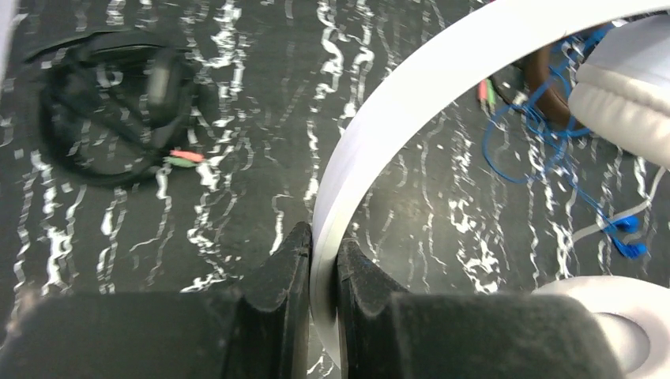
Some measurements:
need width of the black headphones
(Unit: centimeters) 17.3
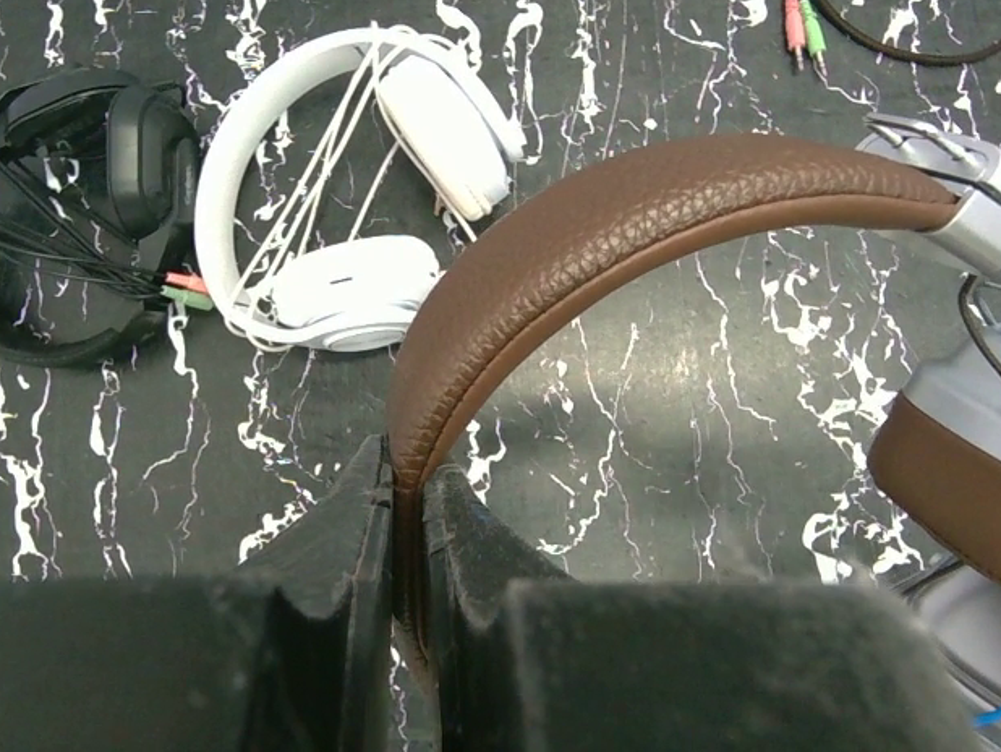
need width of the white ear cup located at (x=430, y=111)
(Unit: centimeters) 4.0
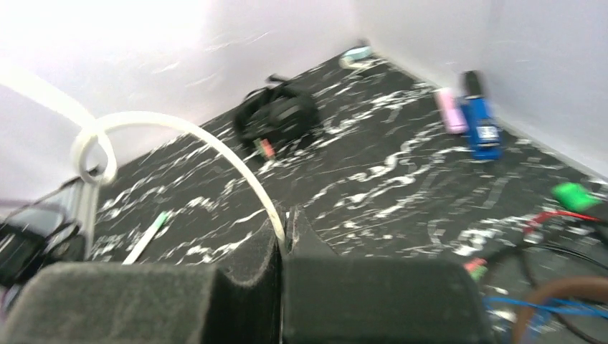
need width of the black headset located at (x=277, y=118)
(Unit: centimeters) 17.3
